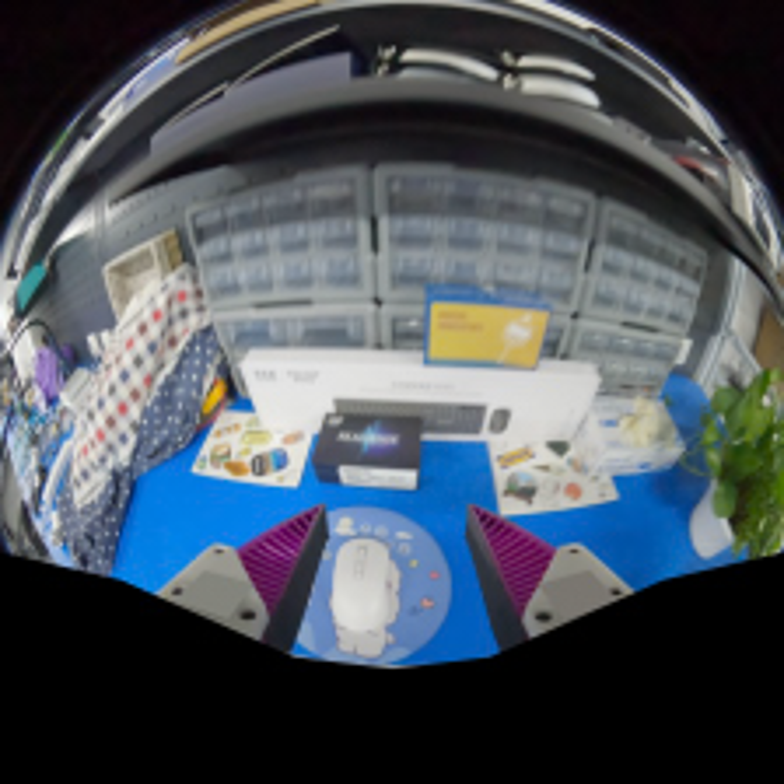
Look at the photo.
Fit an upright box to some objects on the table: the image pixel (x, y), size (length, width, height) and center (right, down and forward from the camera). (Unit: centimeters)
1. black box: [355, 449]; [14.0, 9.0, 5.4]; [-3.1, 8.9, 42.6] cm
2. sticker sheet: [544, 477]; [21.2, 12.1, 5.1]; [25.3, 10.9, 39.4] cm

